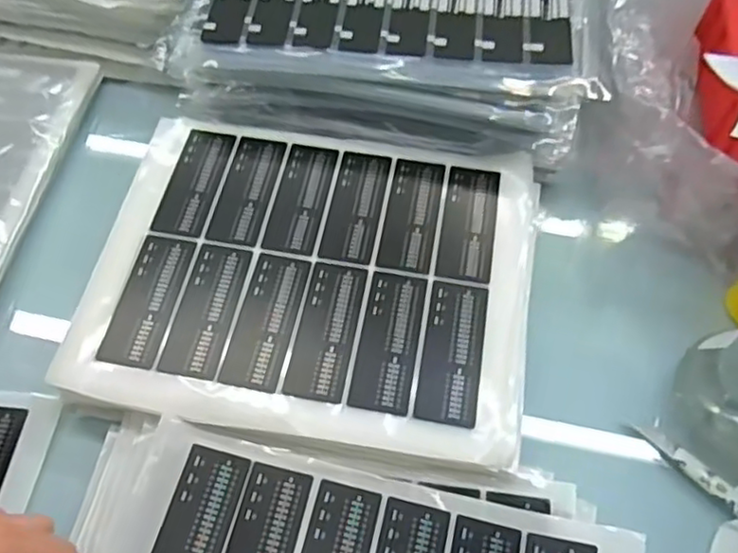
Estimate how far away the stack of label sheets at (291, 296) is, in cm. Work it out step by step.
Endpoints: (49, 367), (521, 419)
Actual size: about 31.2 cm
Size in pixels = sqrt((521 - 49)^2 + (419 - 367)^2) = 475 px
Focal length: about 650 px
Depth = focal length * actual size / size in pixels = 650 * 31.2 / 475 = 42.7 cm
